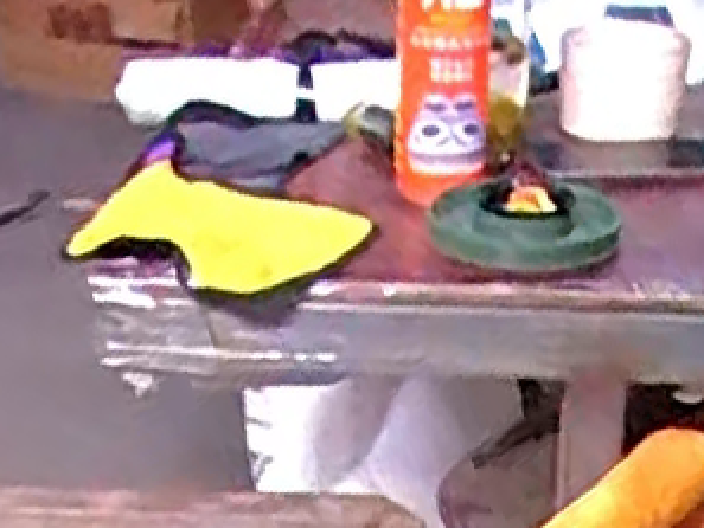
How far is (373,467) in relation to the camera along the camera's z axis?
5.583ft

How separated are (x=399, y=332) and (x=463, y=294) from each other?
0.154 ft

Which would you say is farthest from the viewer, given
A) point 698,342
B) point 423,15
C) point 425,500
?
point 425,500

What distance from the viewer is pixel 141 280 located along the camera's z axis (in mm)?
932

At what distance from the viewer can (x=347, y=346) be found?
0.928 meters

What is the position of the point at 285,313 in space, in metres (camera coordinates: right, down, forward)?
(-0.041, 0.031, 0.906)

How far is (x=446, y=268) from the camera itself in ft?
3.031

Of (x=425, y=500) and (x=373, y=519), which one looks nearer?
(x=373, y=519)

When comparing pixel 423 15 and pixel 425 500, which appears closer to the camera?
pixel 423 15

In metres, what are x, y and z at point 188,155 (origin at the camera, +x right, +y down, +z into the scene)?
(-0.117, -0.078, 1.069)

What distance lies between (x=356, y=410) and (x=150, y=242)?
70.1cm

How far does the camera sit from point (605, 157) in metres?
1.116

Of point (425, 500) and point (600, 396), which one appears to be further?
point (425, 500)

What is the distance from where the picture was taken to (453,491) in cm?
134.2

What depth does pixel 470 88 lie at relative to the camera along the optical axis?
3.308 feet

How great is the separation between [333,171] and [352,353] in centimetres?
21.2

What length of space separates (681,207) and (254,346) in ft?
1.076

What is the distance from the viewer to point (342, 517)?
949mm

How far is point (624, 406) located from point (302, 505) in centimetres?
21.9

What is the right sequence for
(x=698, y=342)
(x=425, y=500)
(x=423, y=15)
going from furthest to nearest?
1. (x=425, y=500)
2. (x=423, y=15)
3. (x=698, y=342)

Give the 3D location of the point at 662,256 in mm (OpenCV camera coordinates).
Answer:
(211, -5, 989)

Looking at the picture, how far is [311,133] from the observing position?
115.7 centimetres

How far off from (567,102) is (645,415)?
33.3cm
